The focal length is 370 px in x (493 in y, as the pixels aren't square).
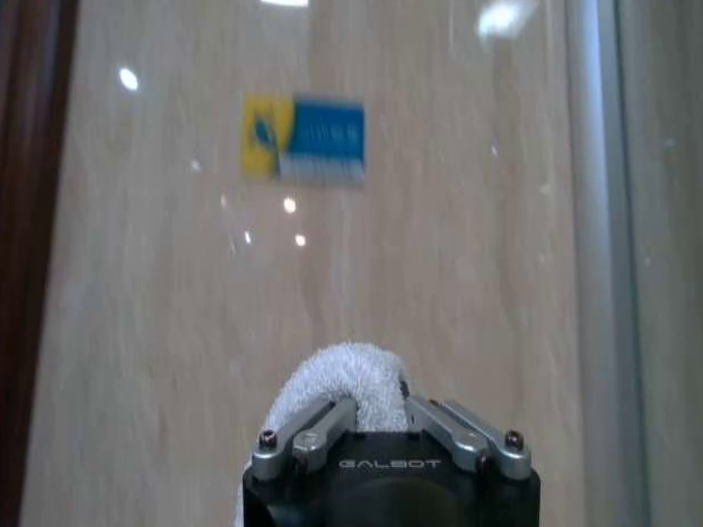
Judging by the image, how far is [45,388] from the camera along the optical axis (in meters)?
0.327

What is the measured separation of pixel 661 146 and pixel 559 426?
9.77 inches

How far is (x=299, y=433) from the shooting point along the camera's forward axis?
0.137m

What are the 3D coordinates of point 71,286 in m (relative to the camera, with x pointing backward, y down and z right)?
(-0.341, 0.016, -0.260)

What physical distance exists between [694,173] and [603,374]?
20.7cm

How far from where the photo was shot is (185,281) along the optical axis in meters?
0.351

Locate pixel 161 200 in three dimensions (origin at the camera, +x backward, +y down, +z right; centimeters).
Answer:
(-36.1, -4.7, -18.6)

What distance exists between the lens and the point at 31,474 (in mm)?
314

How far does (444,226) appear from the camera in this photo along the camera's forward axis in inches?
14.93

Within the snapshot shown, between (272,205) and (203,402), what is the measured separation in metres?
0.154

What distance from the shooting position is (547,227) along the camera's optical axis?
0.389 m

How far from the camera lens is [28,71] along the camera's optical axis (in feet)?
1.127

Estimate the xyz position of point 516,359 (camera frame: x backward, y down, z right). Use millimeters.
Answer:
(-367, 73, 168)

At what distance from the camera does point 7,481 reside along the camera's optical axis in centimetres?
29.5

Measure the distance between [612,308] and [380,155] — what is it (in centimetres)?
25.8

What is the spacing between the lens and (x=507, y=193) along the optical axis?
390 millimetres

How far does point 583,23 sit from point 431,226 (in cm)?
25.8

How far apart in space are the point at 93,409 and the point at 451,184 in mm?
380
